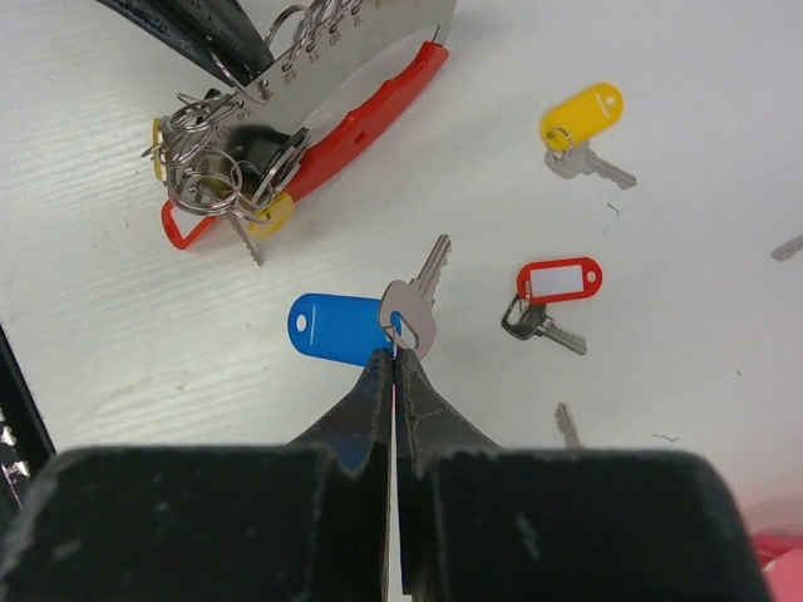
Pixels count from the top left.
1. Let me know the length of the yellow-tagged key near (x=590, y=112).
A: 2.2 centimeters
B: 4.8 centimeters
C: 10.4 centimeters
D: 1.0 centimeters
B
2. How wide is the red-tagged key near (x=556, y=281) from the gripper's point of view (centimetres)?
2.2 centimeters
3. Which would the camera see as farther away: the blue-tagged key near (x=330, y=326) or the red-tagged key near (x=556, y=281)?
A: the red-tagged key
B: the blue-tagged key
A
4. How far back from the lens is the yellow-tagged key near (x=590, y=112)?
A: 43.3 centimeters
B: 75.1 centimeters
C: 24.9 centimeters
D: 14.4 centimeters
C
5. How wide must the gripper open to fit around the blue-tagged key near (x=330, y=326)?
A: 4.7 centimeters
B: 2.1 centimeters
B
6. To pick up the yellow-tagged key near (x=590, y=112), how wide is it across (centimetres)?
2.2 centimeters
